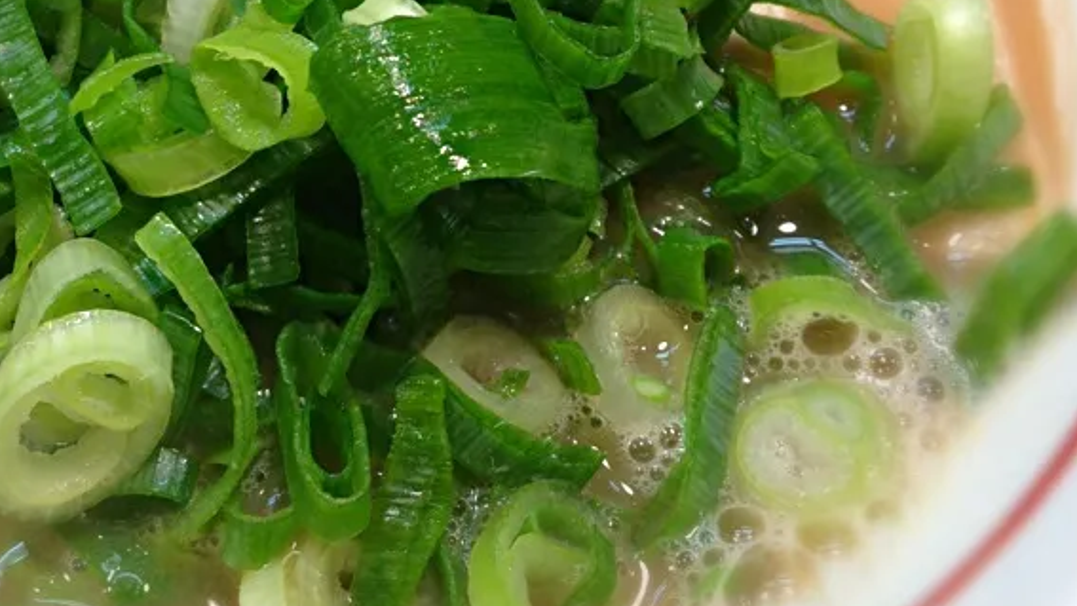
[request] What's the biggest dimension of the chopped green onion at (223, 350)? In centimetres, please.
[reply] 2.5 cm.
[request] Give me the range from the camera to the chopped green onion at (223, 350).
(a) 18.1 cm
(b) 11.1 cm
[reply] (a) 18.1 cm
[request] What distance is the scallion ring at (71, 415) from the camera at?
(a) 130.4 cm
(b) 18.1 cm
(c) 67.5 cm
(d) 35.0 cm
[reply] (b) 18.1 cm
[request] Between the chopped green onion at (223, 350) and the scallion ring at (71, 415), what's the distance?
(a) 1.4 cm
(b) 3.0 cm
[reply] (a) 1.4 cm
